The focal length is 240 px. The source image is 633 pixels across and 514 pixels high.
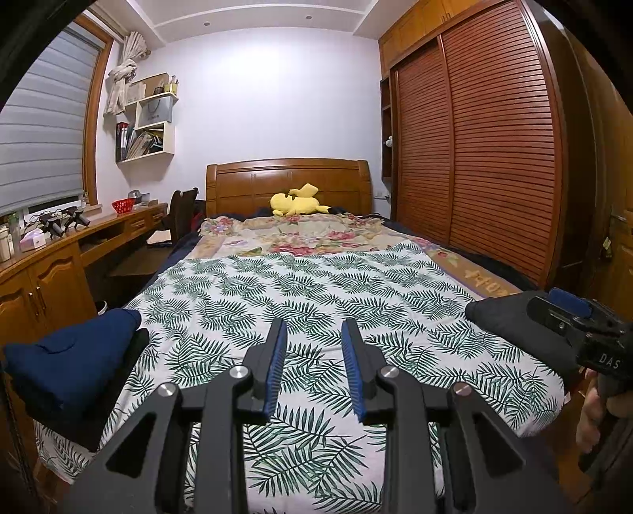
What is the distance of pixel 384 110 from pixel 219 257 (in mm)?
1993

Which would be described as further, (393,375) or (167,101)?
(167,101)

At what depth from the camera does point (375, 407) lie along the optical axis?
0.216 feet

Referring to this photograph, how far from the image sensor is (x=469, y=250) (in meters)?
1.078

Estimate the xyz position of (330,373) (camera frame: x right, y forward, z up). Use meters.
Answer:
(0.032, 0.441, -0.217)

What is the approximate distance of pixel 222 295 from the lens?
74.9 cm

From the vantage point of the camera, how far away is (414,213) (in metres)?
1.628

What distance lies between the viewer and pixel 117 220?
3.772ft

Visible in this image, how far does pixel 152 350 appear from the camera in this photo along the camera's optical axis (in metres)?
0.454

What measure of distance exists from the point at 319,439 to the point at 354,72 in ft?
8.727

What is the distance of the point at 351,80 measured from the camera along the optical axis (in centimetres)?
185.5

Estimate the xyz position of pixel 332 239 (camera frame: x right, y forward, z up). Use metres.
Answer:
(0.103, 1.442, 0.139)

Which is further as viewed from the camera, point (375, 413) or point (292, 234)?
point (292, 234)

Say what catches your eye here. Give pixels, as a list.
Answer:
- folded navy garment [75, 360]

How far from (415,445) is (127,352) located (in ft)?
1.843

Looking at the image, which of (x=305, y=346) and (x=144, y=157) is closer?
(x=305, y=346)

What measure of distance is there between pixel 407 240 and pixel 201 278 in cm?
97.2

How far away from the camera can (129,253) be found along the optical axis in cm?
139.8
